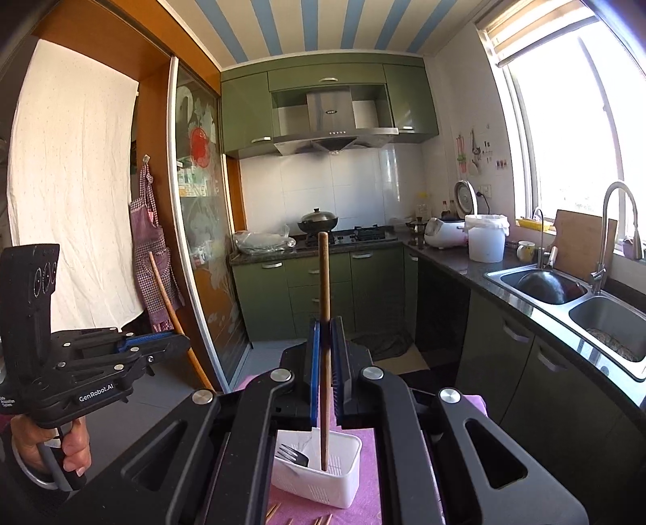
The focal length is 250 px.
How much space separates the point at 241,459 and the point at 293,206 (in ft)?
7.382

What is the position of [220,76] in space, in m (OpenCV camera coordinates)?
(-0.839, -1.587, 1.506)

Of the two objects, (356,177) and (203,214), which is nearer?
(203,214)

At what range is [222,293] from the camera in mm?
1640

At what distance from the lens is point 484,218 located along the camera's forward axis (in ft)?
3.262

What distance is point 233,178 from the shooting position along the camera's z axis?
78.14 inches

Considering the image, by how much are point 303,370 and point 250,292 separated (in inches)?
72.66

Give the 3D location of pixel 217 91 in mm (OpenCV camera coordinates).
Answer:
(-826, -1389, 1491)

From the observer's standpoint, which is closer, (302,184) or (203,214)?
(203,214)

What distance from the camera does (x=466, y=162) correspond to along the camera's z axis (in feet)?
4.945

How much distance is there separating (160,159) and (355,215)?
1670 millimetres

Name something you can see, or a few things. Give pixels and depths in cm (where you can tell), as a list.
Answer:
- steel double sink (565,299)
- white holder (323,470)
- black fork (292,453): 24.5 cm

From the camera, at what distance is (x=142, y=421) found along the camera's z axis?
43.37 inches

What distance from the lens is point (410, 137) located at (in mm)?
1827

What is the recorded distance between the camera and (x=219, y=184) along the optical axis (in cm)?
171.5

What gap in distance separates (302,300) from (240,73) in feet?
6.373

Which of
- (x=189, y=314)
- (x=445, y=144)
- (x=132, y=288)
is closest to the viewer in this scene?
(x=132, y=288)

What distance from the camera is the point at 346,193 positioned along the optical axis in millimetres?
2190
